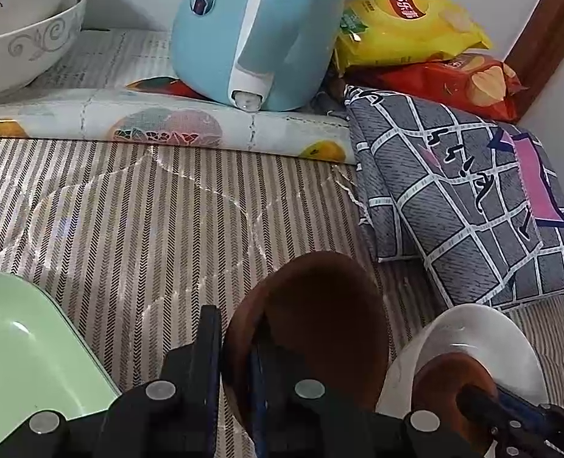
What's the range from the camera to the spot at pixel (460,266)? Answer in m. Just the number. 0.216
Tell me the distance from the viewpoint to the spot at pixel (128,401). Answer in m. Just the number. 0.069
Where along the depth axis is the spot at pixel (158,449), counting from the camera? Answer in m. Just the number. 0.062
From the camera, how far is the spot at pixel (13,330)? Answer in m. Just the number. 0.145
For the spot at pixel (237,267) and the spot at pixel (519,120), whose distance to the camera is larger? spot at pixel (519,120)
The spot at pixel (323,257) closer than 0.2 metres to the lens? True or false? true
